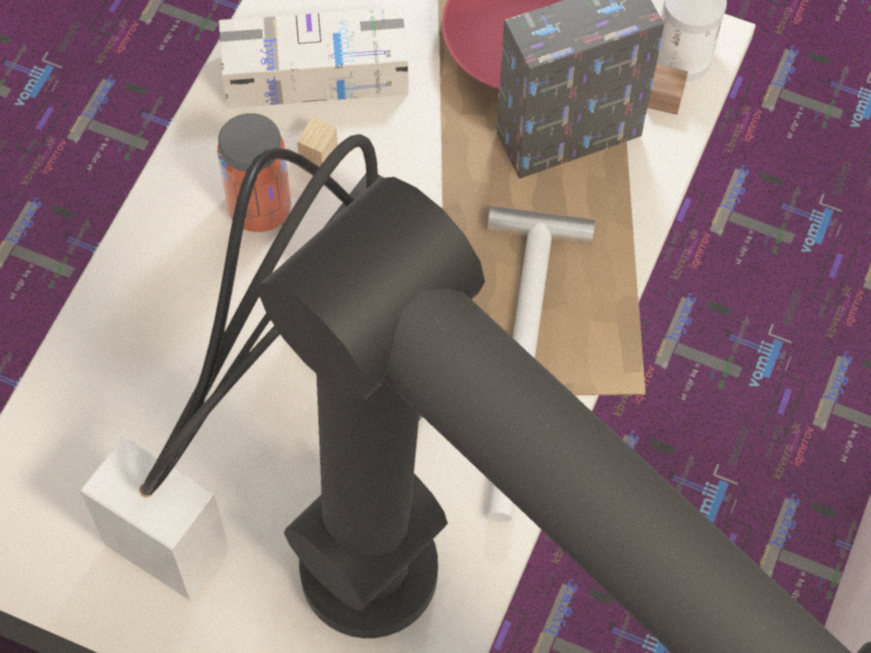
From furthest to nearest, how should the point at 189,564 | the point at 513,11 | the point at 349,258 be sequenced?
the point at 513,11 → the point at 189,564 → the point at 349,258

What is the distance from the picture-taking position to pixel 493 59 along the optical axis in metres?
2.04

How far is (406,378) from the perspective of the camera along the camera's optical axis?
1.18 metres

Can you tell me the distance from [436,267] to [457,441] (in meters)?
0.11

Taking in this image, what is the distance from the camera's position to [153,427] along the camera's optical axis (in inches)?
72.86

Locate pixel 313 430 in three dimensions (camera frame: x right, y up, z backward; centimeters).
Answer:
(-12.2, -10.4, -185.0)

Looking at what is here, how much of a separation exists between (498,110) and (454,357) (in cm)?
84.1

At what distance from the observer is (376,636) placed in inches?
68.77

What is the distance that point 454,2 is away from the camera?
203.9cm

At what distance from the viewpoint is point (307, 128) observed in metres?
1.96

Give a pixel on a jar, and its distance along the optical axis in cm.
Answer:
(270, 182), 186.3 cm

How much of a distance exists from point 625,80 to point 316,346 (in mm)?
786

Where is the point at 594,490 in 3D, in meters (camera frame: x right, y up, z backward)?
(0.098, -0.101, -1.143)

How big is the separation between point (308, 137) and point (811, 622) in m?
0.97

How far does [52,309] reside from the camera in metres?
2.79

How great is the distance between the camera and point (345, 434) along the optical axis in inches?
53.64

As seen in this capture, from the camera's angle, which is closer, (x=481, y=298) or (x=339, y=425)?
(x=339, y=425)

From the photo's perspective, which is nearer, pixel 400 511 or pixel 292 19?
pixel 400 511
